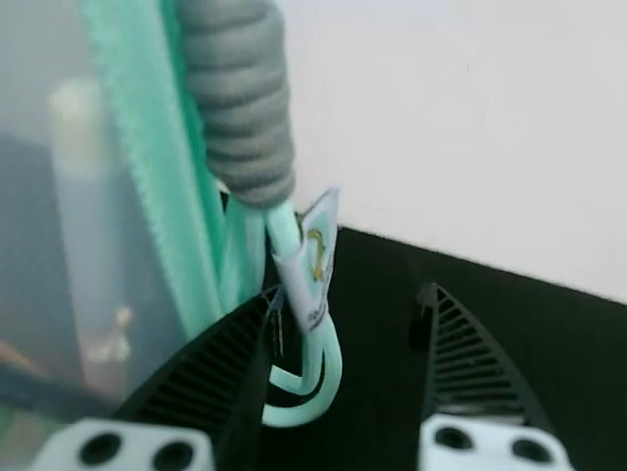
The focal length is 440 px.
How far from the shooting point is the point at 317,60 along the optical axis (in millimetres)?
284

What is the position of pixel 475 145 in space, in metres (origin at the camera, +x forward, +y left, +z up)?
(0.279, -0.103, 0.051)

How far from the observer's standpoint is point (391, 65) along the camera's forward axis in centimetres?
27.6

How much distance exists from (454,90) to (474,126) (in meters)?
0.03

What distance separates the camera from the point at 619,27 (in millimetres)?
250

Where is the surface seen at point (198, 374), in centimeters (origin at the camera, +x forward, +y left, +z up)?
(9.5, 2.4, -3.1)

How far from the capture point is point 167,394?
9.0 cm

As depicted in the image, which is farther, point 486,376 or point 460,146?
point 460,146

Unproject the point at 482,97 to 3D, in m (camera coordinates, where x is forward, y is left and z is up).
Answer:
(0.271, -0.104, 0.079)

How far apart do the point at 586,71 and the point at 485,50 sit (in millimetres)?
59

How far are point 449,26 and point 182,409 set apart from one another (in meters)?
0.26

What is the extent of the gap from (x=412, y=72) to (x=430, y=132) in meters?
0.04

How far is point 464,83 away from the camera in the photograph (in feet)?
0.89

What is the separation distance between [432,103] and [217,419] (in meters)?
0.24

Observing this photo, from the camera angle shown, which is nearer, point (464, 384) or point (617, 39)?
point (464, 384)

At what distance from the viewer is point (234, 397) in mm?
92

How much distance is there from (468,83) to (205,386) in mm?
244

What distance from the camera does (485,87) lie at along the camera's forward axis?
26.9 centimetres

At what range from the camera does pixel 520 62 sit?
265 millimetres

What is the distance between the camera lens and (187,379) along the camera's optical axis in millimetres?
94

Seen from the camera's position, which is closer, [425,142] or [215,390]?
[215,390]
